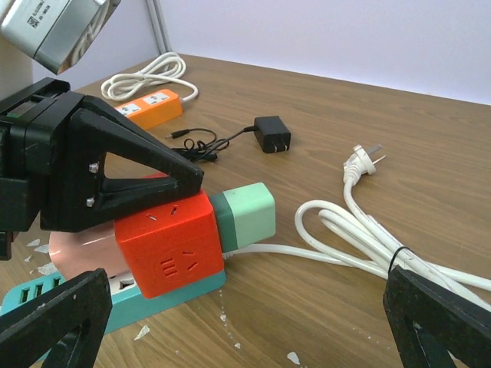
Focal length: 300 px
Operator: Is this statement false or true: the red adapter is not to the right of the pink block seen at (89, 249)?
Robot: False
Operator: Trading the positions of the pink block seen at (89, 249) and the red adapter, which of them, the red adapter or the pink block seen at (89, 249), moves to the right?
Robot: The pink block
